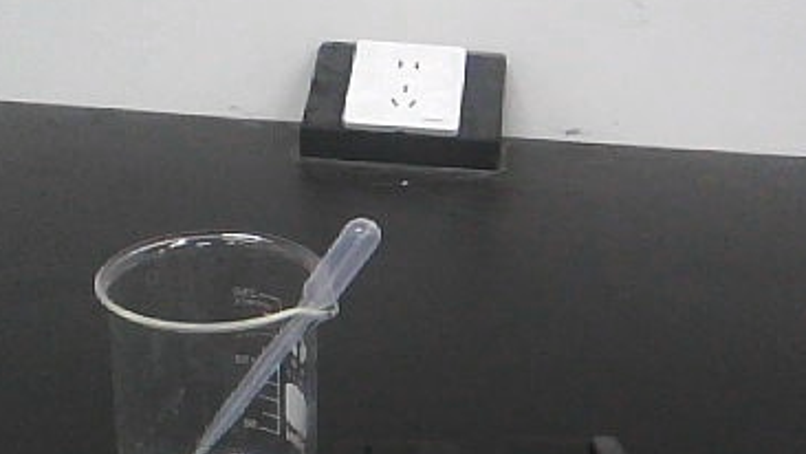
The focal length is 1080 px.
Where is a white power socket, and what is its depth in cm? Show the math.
Location: (406, 84)
Opposite edges: (349, 83), (461, 91)
Span in pixels = √((461 - 349)² + (91 - 83)²) = 112 px
True span ≈ 8.4 cm
Depth = focal length × true span / span in pixels = 1080 × 8.4 / 112 = 81.0 cm
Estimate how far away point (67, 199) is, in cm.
69.0
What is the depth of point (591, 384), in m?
0.51
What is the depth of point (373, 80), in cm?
81.5
